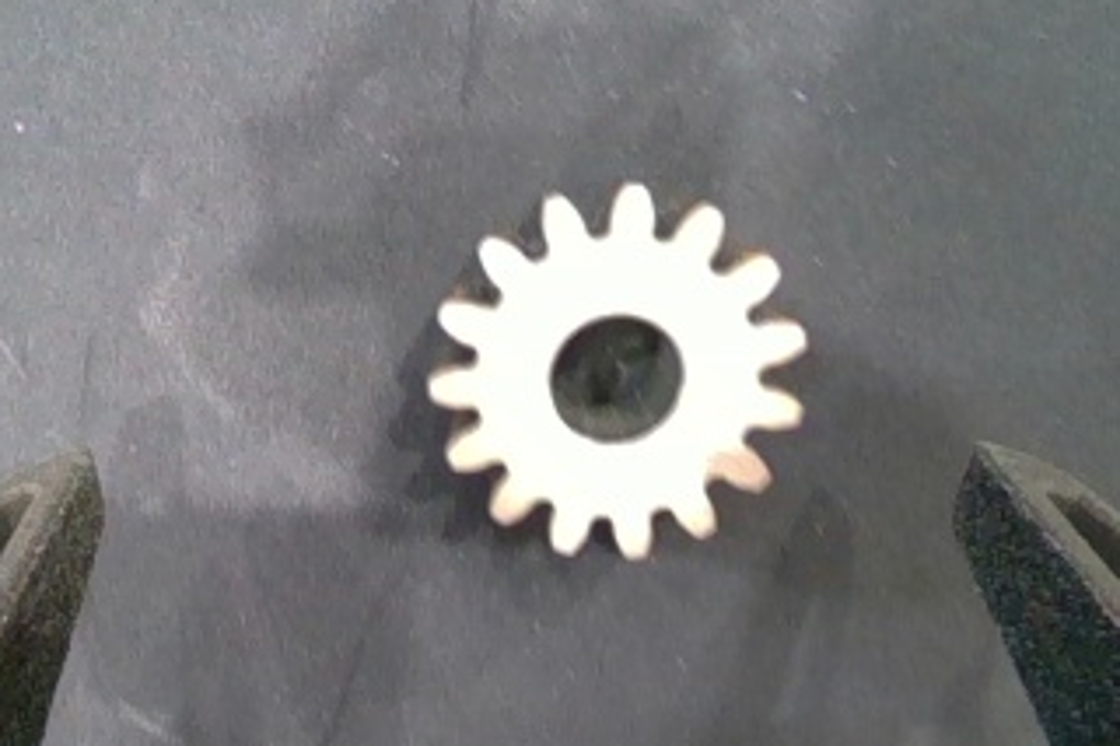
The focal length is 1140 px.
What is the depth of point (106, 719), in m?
0.173
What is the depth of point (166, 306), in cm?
15.2
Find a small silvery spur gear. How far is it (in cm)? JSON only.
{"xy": [614, 397], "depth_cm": 15.0}
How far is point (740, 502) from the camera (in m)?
0.155
